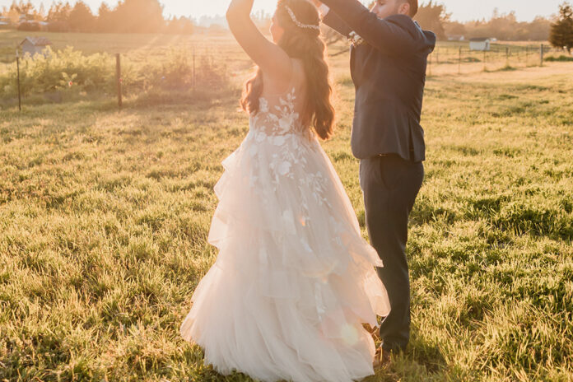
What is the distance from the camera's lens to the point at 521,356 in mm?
3291

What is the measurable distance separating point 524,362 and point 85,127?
1182cm

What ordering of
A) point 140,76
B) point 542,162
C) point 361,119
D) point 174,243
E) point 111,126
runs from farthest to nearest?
1. point 140,76
2. point 111,126
3. point 542,162
4. point 174,243
5. point 361,119

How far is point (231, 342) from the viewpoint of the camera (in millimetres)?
3173

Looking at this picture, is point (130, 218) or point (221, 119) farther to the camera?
point (221, 119)

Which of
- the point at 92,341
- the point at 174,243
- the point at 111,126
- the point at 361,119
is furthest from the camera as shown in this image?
the point at 111,126

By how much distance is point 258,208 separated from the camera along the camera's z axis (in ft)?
9.95

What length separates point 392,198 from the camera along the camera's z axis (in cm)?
306

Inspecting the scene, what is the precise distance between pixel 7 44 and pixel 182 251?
73.0 m

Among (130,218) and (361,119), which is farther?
(130,218)

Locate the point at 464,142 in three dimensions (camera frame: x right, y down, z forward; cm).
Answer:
(375, -102, 989)

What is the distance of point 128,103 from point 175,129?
5.79 metres

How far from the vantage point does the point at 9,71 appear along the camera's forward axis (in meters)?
19.5

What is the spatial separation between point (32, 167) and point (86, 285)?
4.97 m

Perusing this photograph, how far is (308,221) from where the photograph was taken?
10.0ft

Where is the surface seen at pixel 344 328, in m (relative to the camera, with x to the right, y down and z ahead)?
(0.38, 0.89, 3.13)

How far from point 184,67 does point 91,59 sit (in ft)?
15.1

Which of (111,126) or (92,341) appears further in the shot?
(111,126)

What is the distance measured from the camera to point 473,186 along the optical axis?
22.7ft

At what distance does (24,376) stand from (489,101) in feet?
53.7

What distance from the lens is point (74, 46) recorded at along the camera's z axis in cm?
6047

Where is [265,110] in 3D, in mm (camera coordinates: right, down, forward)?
(-140, -533, 3079)

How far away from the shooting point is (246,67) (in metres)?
32.1
